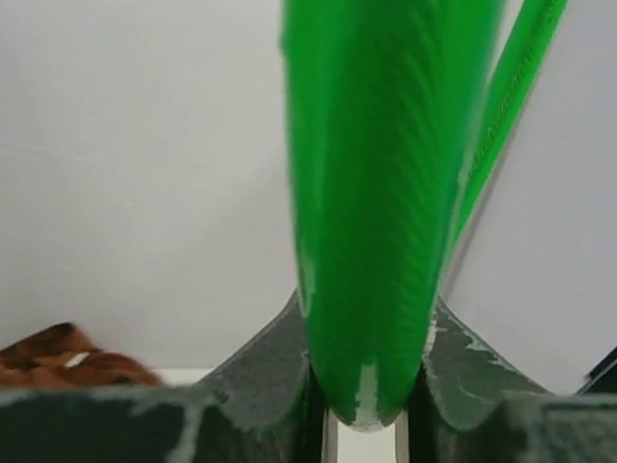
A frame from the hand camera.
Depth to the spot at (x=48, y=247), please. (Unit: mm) Approximately 736mm.
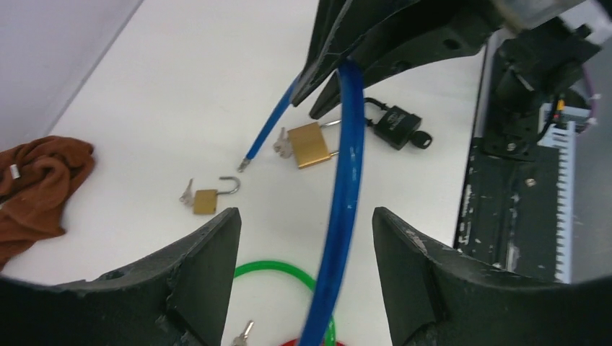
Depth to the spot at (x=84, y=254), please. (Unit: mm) Approximately 460mm.
